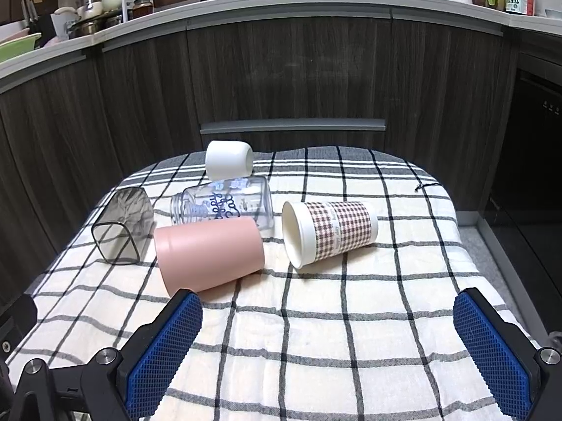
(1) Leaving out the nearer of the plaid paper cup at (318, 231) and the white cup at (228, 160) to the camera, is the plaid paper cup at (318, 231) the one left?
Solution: no
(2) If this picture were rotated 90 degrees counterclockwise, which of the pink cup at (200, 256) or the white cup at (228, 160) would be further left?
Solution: the white cup
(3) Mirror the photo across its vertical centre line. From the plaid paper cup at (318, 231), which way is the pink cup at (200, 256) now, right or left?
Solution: right
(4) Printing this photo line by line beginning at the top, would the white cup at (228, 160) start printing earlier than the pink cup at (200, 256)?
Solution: yes
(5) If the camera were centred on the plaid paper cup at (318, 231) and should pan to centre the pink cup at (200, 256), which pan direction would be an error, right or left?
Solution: right
